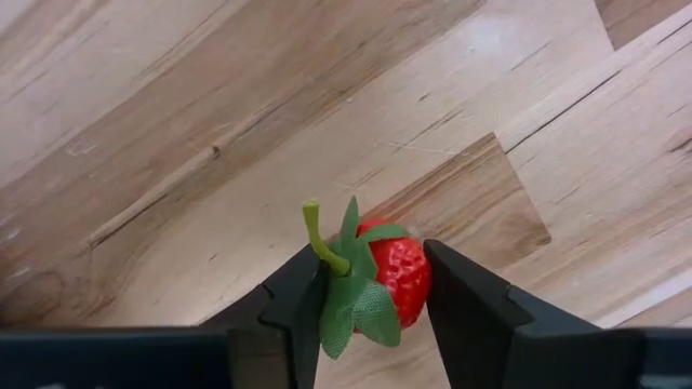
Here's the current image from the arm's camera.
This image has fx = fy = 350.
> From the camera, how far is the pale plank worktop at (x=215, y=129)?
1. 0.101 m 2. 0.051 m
1
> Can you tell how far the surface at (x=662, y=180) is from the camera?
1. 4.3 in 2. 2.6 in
1
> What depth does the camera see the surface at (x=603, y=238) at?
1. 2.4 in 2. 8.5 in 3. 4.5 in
3
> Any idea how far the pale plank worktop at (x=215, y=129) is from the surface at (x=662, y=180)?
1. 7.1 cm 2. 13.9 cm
2
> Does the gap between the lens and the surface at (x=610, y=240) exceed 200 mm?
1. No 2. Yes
1
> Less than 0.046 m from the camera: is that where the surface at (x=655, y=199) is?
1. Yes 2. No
2
